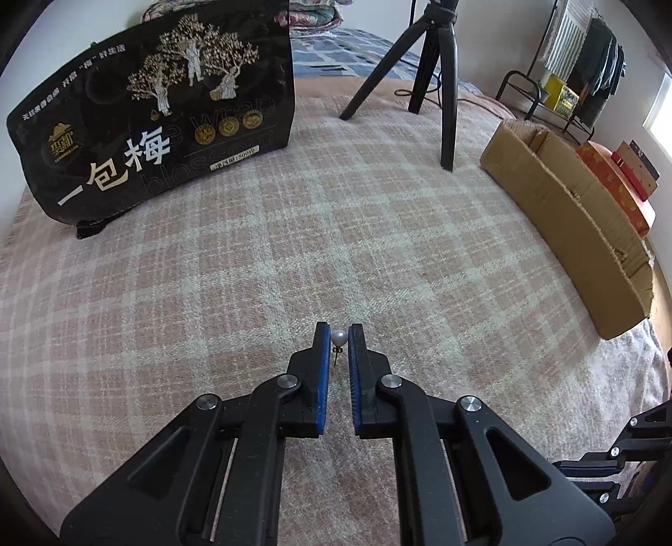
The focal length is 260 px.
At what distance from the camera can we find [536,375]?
0.428ft

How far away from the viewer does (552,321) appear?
154 millimetres

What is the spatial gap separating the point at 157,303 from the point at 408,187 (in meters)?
0.21

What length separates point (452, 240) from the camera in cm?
18.3

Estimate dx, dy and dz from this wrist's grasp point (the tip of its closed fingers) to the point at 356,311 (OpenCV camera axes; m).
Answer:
(0.012, -0.008, 0.015)

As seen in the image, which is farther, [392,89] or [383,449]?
[392,89]

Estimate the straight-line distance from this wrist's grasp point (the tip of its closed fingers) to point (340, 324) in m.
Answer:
0.01

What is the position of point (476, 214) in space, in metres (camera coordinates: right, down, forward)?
(0.124, -0.045, 0.203)

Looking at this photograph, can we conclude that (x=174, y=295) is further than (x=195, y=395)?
Yes

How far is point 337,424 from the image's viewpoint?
0.11 metres

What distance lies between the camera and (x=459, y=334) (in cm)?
14.4

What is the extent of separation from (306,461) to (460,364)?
0.10 metres

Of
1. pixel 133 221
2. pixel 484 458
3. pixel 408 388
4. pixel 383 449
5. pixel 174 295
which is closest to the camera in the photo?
pixel 484 458

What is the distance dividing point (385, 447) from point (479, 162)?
30.0 centimetres

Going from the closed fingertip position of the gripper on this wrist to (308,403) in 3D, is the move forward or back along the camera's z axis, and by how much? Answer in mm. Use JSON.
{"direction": "back", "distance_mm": 58}

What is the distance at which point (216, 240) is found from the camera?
159 millimetres

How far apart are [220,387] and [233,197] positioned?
13.5 cm

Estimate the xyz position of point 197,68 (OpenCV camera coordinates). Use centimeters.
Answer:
(-9.6, -13.5, 12.0)

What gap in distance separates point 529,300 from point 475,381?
0.09 metres

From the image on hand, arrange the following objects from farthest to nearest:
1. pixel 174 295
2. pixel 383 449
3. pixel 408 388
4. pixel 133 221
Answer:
pixel 133 221 → pixel 174 295 → pixel 383 449 → pixel 408 388

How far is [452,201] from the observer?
0.21 meters

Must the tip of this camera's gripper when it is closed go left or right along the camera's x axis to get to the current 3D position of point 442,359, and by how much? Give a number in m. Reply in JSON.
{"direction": "right", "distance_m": 0.061}

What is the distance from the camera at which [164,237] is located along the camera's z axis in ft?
0.51

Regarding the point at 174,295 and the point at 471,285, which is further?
the point at 471,285

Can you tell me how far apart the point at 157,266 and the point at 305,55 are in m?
0.64

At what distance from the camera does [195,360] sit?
118 mm

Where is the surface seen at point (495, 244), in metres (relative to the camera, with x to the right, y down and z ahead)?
(0.133, -0.018, 0.188)
